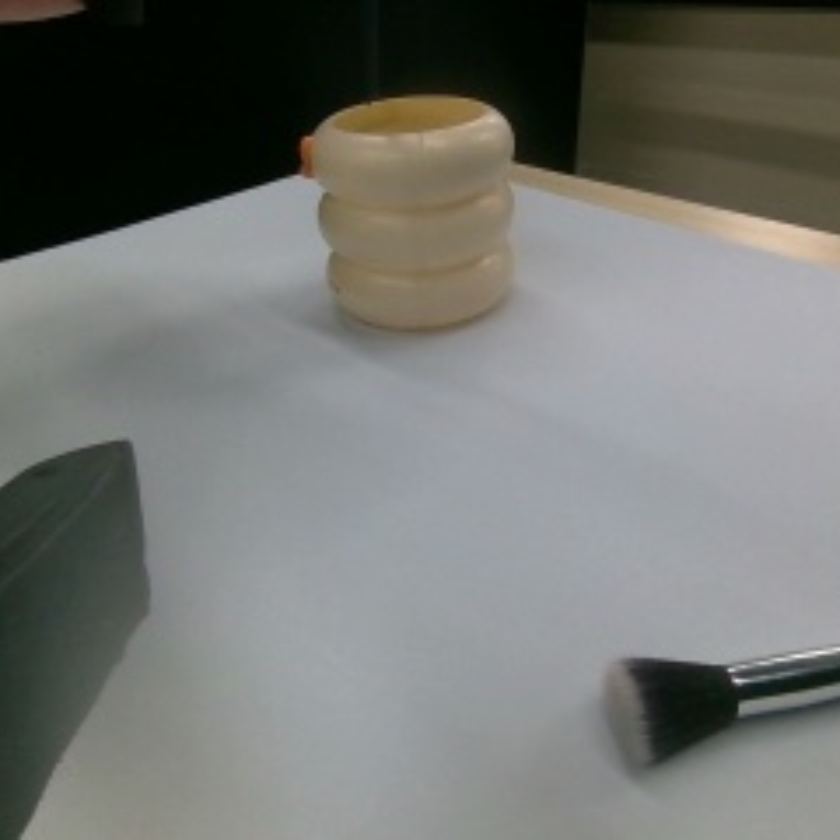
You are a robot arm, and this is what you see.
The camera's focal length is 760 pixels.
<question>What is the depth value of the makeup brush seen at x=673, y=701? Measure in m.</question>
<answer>It's roughly 0.187m from the lens.</answer>
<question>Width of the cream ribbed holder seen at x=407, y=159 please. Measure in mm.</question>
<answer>It measures about 97mm.</answer>
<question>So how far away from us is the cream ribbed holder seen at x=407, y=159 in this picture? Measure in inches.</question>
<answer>About 13.4in from the camera.</answer>
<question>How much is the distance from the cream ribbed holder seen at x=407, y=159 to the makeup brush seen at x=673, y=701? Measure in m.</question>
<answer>My estimate is 0.251m.</answer>
